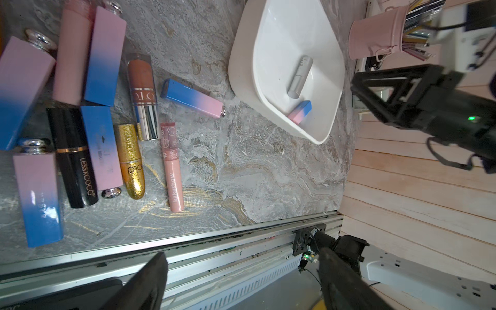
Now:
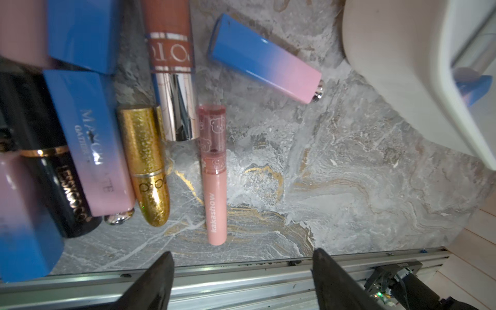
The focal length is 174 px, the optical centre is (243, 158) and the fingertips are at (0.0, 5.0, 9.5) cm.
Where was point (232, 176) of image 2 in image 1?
[182, 165]
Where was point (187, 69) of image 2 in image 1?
[153, 103]
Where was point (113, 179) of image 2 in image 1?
[113, 165]
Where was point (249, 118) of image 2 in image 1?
[188, 129]
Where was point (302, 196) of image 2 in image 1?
[230, 177]
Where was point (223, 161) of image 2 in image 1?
[177, 152]
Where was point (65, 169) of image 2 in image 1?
[83, 160]
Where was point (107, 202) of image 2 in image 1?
[108, 179]
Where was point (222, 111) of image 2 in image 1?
[173, 124]
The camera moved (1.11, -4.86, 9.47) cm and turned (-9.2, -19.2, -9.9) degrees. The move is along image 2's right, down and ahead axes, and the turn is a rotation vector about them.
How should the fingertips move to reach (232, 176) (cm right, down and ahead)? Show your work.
Match in image 1: (182, 165)
Lens distortion: small
With the camera's turn undone = (182, 165) rotated by (9.2, 19.2, 9.9) degrees = (244, 132)
Disparity in y = 132 - 176 = -44 px
Pixels from centre = 132 - 158 = -26 px
Depth = (focal length * move down - pixels from centre * move ahead) / disparity = (174 * (-4.86) - (-26) * 9.47) / (-44) = (-845.64 - (-246.22)) / (-44) = -599.42 / (-44) = 13.6 cm
Right of the camera = (x - centre x) * depth / focal length = (232 - 243) * 13.6 / 174 = -0.9 cm
Down from the camera = (y - centre y) * depth / focal length = (176 - 158) * 13.6 / 174 = 1.4 cm
Offset = (right, down, depth) - fingertips = (-0.9, 1.4, 13.6) - (0.0, 5.0, 9.5) = (-0.9, -3.6, 4.1) cm
Between the fingers? no
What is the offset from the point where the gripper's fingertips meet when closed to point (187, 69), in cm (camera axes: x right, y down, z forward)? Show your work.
Match in image 1: (153, 103)
Lens distortion: small
With the camera's turn undone = (153, 103) rotated by (9.2, 19.2, 9.9) degrees = (227, 68)
Disparity in x = 227 - 187 = 40 px
Pixels from centre = 227 - 243 = -16 px
Depth = (focal length * move right - pixels from centre * move ahead) / disparity = (174 * 1.11 - (-16) * 9.47) / 40 = (193.14 - (-151.52)) / 40 = 344.66 / 40 = 8.6 cm
Right of the camera ≈ -2.8 cm
Down from the camera ≈ -4.1 cm
Offset = (right, down, depth) - fingertips = (-2.8, -4.1, 8.6) - (0.0, 5.0, 9.5) = (-2.8, -9.1, -0.9) cm
Between the fingers? no
